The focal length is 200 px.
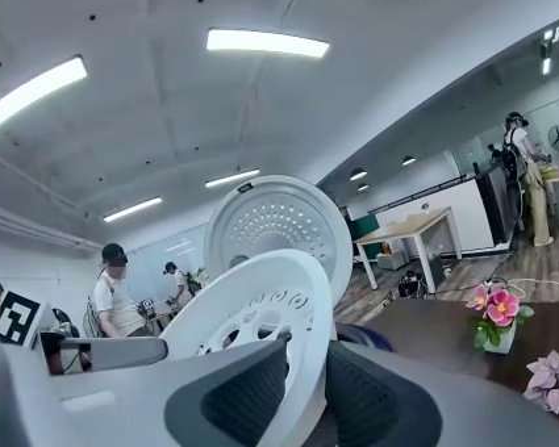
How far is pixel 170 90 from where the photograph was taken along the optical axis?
2.475 metres

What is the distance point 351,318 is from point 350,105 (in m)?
3.221

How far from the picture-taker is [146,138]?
3145 mm

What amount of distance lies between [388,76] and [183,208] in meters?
5.161

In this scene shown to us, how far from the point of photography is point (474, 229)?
68.67 inches

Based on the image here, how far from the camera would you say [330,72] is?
295.4cm

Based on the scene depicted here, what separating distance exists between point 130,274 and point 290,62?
5.361 meters

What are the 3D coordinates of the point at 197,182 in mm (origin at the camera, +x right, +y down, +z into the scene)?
(-2187, -1123, 5241)

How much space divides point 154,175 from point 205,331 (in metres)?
4.978

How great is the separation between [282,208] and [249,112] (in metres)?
4.003

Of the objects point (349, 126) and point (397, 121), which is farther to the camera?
point (349, 126)

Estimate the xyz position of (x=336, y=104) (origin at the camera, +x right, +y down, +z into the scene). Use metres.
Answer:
(0.938, -2.121, 3.187)

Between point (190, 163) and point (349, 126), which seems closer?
point (349, 126)

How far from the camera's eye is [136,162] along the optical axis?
11.590ft

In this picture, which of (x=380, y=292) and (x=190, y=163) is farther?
(x=190, y=163)

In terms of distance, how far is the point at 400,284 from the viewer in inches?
73.13

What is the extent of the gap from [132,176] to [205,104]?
7.401 ft

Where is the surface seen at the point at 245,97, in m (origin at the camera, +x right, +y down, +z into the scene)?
(-0.632, -2.189, 3.241)

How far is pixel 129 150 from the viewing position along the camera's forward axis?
317.0 centimetres

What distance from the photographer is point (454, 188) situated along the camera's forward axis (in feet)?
6.162

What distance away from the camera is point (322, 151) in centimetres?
398.7

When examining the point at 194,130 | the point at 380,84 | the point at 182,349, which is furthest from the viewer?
the point at 194,130

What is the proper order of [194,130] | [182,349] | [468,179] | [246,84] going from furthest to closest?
[194,130], [246,84], [468,179], [182,349]
